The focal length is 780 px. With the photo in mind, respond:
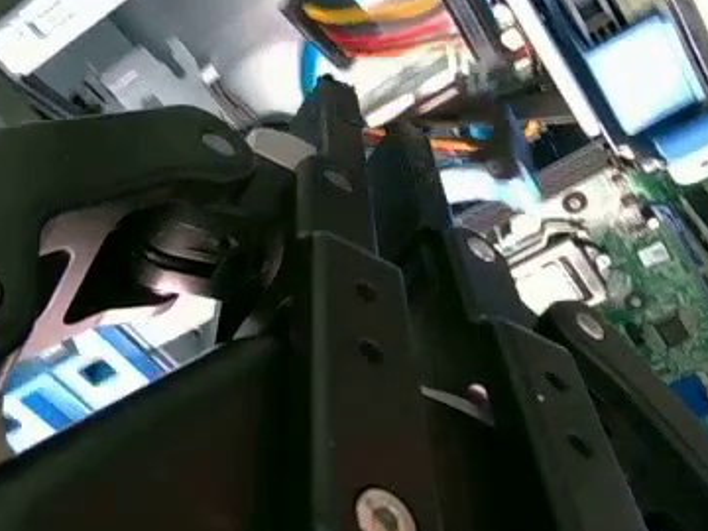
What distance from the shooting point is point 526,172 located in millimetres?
155

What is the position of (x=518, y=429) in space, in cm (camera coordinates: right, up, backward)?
(1.8, -1.8, -8.9)

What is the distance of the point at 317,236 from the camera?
0.317 ft

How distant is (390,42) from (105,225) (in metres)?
0.101

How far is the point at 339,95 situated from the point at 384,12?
0.038 m

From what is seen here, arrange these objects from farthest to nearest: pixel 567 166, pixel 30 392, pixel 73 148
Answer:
pixel 567 166 > pixel 30 392 > pixel 73 148

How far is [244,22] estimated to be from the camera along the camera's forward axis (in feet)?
1.138

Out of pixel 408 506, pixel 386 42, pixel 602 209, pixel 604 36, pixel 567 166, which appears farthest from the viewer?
pixel 602 209

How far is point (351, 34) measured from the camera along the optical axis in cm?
18.1

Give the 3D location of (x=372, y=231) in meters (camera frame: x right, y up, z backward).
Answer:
(0.002, 0.005, -0.109)

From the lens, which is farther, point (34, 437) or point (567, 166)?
point (567, 166)

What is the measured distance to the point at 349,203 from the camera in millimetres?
112

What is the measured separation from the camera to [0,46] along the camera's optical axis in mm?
178

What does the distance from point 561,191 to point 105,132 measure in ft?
1.011

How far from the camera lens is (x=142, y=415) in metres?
0.072

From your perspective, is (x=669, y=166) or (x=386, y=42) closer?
(x=386, y=42)

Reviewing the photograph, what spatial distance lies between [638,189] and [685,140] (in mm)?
186

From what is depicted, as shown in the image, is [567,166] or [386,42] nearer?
[386,42]

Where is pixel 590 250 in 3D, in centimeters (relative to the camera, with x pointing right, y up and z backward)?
(11.9, 0.8, -40.3)

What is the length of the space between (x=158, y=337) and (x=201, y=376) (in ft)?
0.558

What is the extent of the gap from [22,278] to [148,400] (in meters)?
0.017

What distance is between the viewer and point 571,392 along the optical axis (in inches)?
3.77

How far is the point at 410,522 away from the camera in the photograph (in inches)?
2.68
